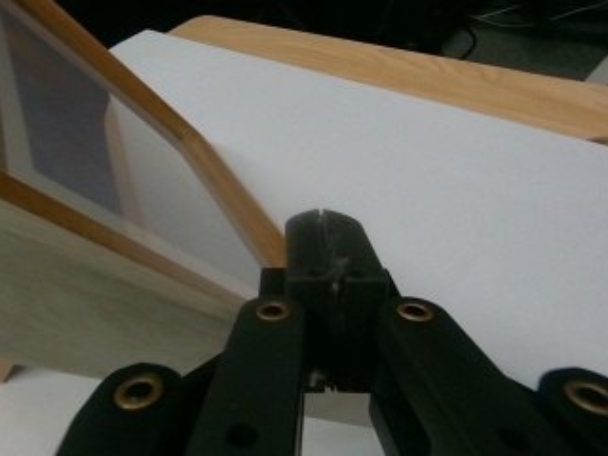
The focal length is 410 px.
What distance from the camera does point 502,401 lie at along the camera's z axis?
0.175ft

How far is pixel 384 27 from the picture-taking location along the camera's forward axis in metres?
1.401

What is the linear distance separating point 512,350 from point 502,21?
5.810 ft

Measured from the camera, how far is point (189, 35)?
0.548m

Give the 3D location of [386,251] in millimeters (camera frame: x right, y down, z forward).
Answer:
(46, 13, 234)

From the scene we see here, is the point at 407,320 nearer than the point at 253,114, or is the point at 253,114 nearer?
the point at 407,320

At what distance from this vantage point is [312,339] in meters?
0.082

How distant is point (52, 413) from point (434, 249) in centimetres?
21.4

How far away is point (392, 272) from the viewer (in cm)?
22.4

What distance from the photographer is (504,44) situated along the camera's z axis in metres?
1.506

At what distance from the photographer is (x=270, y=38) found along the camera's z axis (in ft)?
1.613

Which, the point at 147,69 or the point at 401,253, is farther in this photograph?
the point at 147,69

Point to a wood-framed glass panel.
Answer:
[114, 152]

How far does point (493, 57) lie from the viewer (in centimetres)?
146.5

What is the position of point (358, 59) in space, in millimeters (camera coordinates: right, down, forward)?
(55, -173, 427)

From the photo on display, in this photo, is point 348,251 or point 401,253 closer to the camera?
point 348,251

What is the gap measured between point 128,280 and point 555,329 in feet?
0.615

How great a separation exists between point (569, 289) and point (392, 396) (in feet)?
0.557
